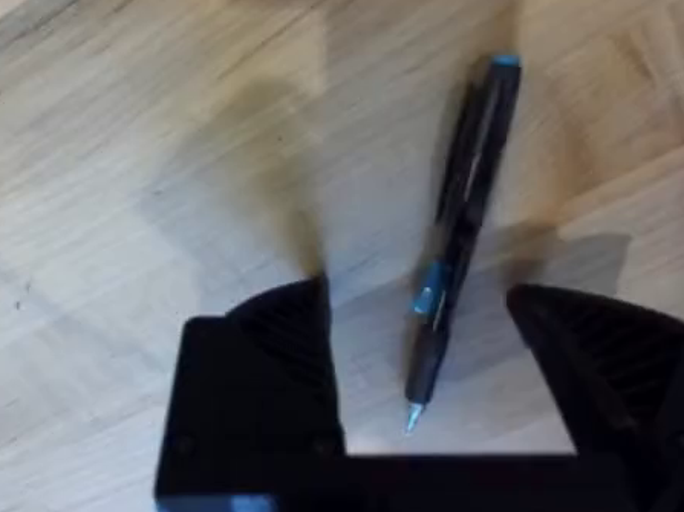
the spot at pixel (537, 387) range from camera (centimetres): 23
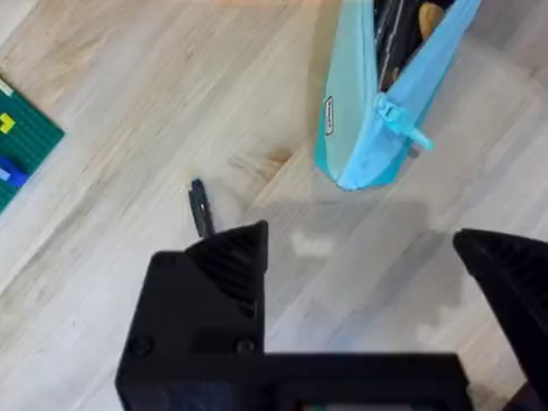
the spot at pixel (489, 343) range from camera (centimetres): 37
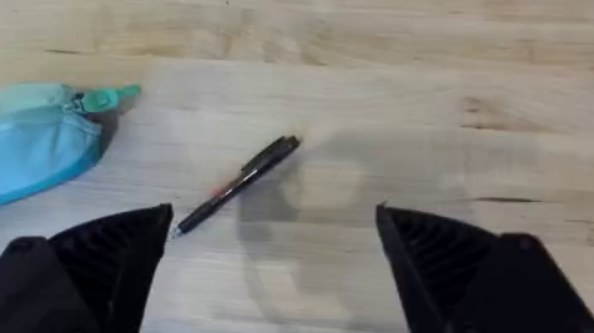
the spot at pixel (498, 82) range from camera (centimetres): 39
